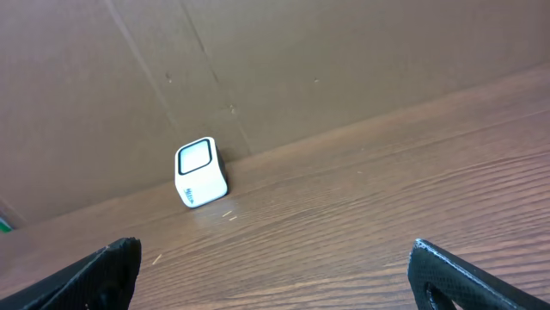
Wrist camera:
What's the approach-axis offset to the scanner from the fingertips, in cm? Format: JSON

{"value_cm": 38.8}

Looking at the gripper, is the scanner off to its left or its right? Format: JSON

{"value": "left"}

